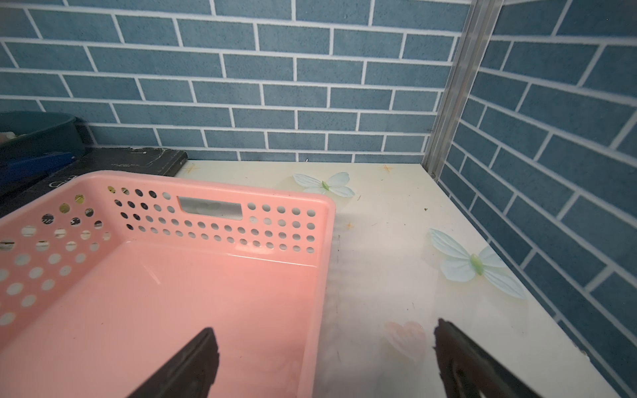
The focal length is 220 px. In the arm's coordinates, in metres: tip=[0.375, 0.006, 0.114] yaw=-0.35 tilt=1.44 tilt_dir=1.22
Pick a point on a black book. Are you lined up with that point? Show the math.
Black book: pixel (147, 161)
Going straight down, the gripper lands at: (320, 363)
Gap right in the picture ≈ -0.304 m
Gap up in the picture ≈ 0.307 m
Picture right, in the arm's axes = (cos(yaw), sin(yaw)) = (cos(-0.35), sin(-0.35)) = (0.939, -0.343)
Picture up, in the arm's axes = (-sin(yaw), cos(yaw)) = (0.343, 0.939)
Move = gap right * picture right + gap up * picture up = -0.304 * (0.939, -0.343) + 0.307 * (0.343, 0.939) = (-0.180, 0.393) m
Target = tip + move = (0.375, 0.006) + (-0.180, 0.393) = (0.195, 0.399) m
Length of the move = sqrt((-0.180)^2 + 0.393^2) = 0.432 m
Lined up (within 0.02 m)? 0.432 >= 0.02, so no
